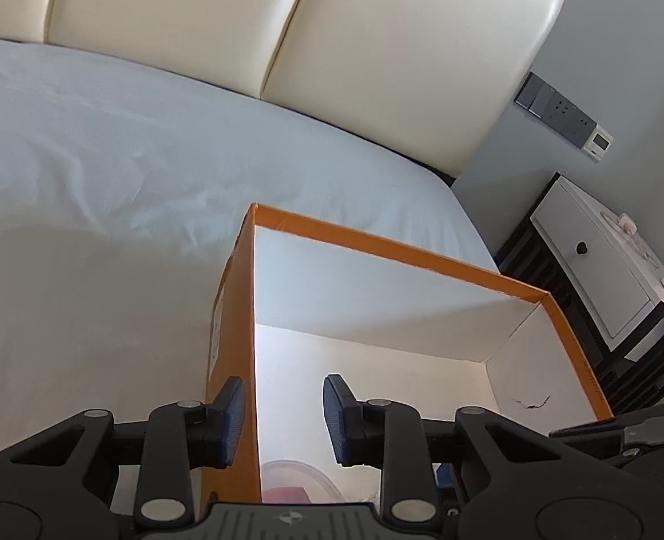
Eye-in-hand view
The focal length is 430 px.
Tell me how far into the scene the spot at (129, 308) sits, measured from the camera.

30.2 centimetres

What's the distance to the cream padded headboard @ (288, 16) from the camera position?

65.8 centimetres

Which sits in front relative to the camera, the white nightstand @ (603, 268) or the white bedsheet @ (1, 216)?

the white bedsheet

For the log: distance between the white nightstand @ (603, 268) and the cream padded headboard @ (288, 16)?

77.9 centimetres

